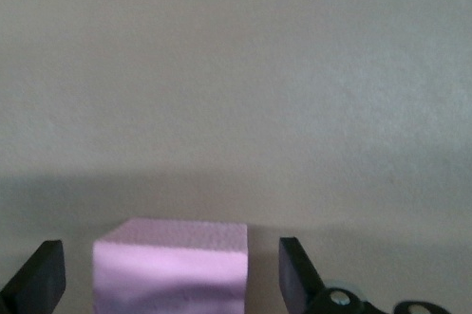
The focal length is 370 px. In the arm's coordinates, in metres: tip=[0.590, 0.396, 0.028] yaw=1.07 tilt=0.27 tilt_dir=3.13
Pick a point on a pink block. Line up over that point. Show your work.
Pink block: pixel (169, 279)
Spot straight below the gripper: (172, 243)
Gap right in the image: about 0.006 m
Gap up in the image: about -0.005 m
Image right, in the arm's axes = (cos(yaw), sin(yaw)) = (cos(1.07), sin(1.07)) = (0.480, 0.877)
Image up, in the arm's axes = (-sin(yaw), cos(yaw)) = (-0.877, 0.480)
Move = gap right * image right + gap up * image up = 0.006 * (0.480, 0.877) + (-0.005) * (-0.877, 0.480) = (0.007, 0.003) m
Goal = tip + move = (0.590, 0.396) + (0.007, 0.003) = (0.597, 0.399) m
Distance to move = sqrt(0.007^2 + 0.003^2) = 0.008 m
Already lined up (within 0.02 m)? 0.008 < 0.02, so yes
